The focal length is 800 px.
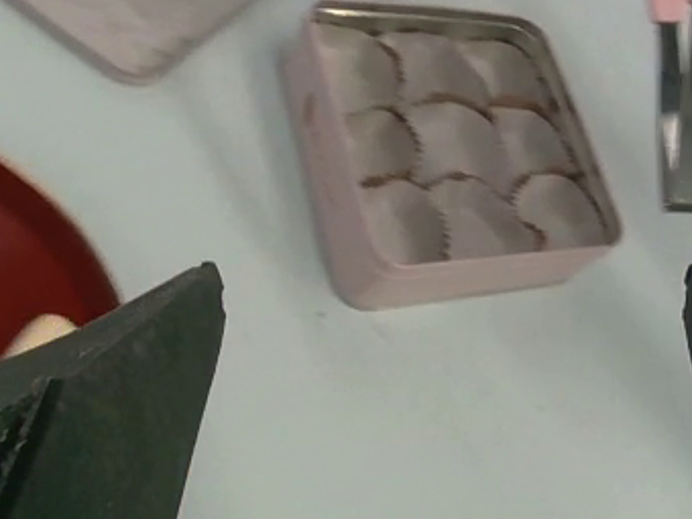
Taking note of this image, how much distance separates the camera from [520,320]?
50.0 cm

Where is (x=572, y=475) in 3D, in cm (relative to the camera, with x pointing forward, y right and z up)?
(46.7, 13.4, -12.7)

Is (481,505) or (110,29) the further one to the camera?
(110,29)

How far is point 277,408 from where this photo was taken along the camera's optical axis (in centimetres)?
42.3

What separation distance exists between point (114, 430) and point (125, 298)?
315 millimetres

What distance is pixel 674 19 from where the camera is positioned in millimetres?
315

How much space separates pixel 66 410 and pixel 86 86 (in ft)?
1.300

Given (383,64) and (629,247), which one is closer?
(383,64)

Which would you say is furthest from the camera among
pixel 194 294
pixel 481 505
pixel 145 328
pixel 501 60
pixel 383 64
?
pixel 501 60

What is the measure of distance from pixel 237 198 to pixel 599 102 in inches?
12.70

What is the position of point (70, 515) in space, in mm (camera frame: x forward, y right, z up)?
(102, -32, -30)

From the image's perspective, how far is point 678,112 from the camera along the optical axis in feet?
1.010

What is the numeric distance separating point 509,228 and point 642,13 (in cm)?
34.7

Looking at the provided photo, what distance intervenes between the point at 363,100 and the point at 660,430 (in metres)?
0.286

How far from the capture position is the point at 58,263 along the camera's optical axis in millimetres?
410

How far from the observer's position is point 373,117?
490 millimetres

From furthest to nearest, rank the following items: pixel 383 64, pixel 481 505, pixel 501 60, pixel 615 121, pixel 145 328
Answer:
pixel 615 121 → pixel 501 60 → pixel 383 64 → pixel 481 505 → pixel 145 328

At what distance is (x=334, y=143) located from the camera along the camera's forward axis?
0.451m

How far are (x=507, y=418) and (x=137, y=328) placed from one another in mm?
379

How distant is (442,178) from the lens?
485mm

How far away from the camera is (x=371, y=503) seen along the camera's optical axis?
41.9 cm

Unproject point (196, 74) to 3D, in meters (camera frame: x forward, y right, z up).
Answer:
(0.492, -0.090, 0.113)

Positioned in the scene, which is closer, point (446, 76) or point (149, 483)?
point (149, 483)
